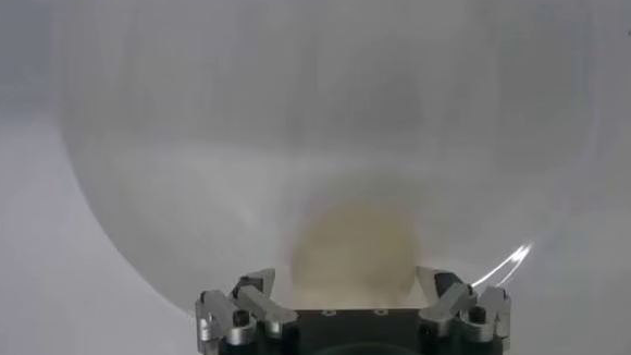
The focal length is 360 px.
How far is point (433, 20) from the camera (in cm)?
21.6
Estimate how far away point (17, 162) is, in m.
0.22
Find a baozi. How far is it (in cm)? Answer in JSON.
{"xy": [355, 254], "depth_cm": 24.0}
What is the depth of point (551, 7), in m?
0.21
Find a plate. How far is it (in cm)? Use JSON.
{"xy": [198, 151], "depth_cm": 22.4}
